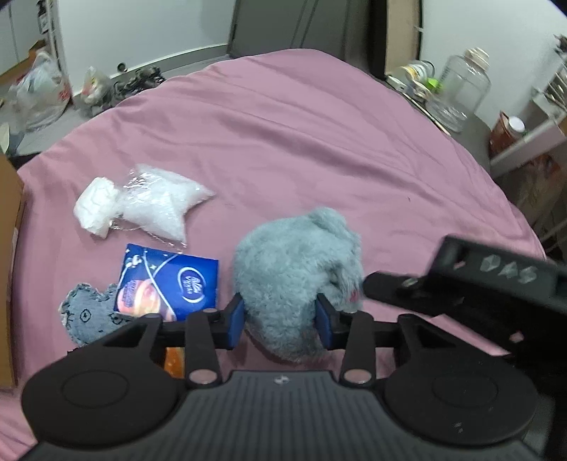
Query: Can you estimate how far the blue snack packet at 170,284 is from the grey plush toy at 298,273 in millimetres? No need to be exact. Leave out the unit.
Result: 81
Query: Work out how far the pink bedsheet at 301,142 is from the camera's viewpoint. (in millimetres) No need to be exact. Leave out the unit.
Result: 268
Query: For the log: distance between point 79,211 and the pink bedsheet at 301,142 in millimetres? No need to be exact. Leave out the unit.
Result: 226
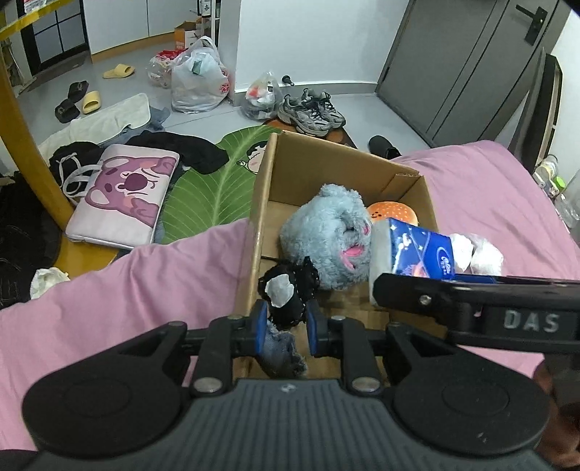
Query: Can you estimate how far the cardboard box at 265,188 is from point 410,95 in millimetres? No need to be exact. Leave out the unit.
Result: 1458
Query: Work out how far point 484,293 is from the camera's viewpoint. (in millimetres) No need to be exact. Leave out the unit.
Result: 79
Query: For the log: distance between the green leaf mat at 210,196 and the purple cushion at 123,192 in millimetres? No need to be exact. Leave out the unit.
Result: 282
